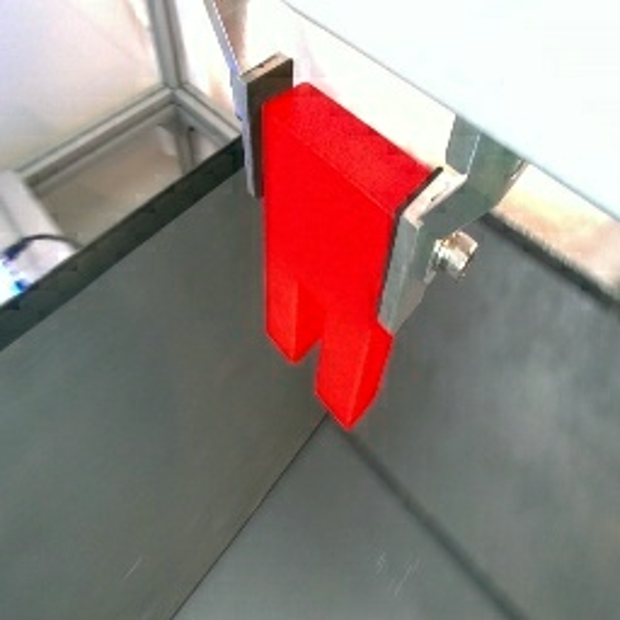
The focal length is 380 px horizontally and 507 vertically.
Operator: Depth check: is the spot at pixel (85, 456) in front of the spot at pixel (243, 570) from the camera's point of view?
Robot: Yes
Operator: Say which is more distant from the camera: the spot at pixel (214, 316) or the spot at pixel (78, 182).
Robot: The spot at pixel (78, 182)
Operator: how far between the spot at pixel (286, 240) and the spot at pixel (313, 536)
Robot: 266 millimeters
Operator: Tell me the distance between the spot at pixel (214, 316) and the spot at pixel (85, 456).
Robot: 128 millimeters
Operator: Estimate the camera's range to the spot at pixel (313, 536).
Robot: 359 millimeters
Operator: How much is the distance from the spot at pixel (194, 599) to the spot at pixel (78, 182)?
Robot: 660 millimeters
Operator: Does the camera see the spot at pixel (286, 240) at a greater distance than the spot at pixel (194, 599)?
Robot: No
